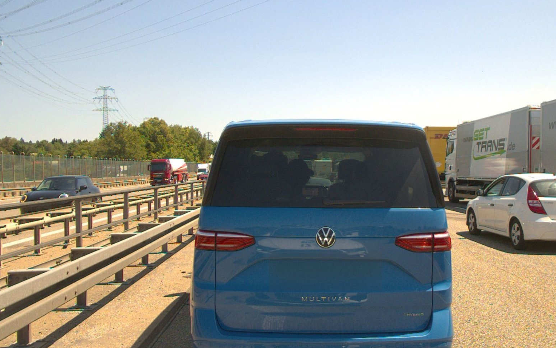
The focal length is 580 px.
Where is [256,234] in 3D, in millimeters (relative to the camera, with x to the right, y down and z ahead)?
(-140, 370, 3762)

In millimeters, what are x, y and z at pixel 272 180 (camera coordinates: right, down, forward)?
(-35, 40, 3937)

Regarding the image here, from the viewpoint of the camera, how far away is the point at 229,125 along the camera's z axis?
4106mm

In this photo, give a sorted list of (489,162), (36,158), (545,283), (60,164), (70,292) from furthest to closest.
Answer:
(60,164) → (36,158) → (489,162) → (545,283) → (70,292)

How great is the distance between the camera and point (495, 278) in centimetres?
822

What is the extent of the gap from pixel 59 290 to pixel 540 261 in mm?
8120

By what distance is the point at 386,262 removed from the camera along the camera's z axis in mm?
3778

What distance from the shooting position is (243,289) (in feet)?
12.6

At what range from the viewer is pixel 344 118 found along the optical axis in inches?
173

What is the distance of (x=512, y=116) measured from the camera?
68.8 ft

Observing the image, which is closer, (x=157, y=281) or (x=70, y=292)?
(x=70, y=292)

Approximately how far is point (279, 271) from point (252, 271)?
7.2 inches

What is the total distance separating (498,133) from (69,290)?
802 inches

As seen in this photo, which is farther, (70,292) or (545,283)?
(545,283)

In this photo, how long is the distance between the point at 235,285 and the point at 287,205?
2.01 feet

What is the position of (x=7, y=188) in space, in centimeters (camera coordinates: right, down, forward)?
(-2257, 116, 4946)

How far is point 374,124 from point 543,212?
847cm

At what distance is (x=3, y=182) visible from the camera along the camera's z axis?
49089 mm

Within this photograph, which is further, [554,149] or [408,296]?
[554,149]

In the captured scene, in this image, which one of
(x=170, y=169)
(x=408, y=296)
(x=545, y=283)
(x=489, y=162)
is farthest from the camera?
(x=170, y=169)

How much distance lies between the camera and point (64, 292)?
184 inches

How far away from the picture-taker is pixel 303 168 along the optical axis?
3.86 m

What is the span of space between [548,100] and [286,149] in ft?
55.3
